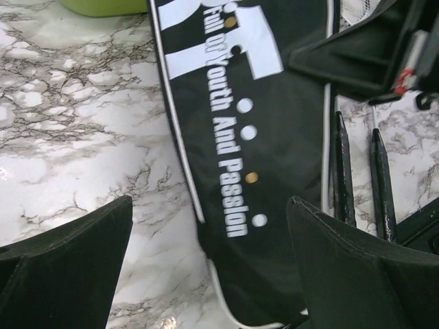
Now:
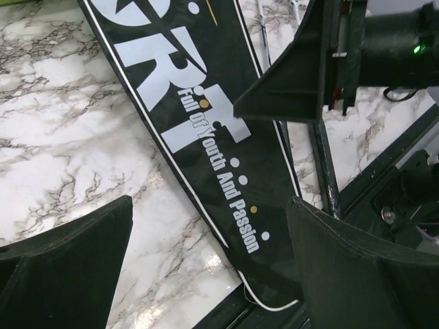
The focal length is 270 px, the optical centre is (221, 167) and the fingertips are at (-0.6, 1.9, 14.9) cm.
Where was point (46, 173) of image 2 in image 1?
[128, 160]
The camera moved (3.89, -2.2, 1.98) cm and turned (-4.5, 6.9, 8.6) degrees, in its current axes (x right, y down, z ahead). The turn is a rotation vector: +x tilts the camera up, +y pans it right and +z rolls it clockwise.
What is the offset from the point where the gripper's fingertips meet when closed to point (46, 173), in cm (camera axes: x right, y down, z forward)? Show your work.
Same point in image 1: (128, 160)
Lens distortion: small
With the camera's turn undone = (128, 160) rotated by (4.5, -6.9, -8.6) degrees = (88, 155)
Disparity in x = 88 - 46 = 42 px
Pixels from centre = 88 - 221 = -133 px
Depth = (focal length * move right - pixels from centre * move ahead) / disparity = (270 * 3.89 - (-133) * 1.98) / 42 = (1050.3 - (-263.34)) / 42 = 1313.64 / 42 = 31.3 cm
Right of the camera: about -20.5 cm
Down from the camera: about 0.7 cm
From the fingertips = (right, down, depth) - fingertips = (-20.5, 0.7, 31.3) - (-0.6, 1.9, 14.9) = (-19.9, -1.2, 16.4) cm
If I closed now, would that point be between the fingertips? no
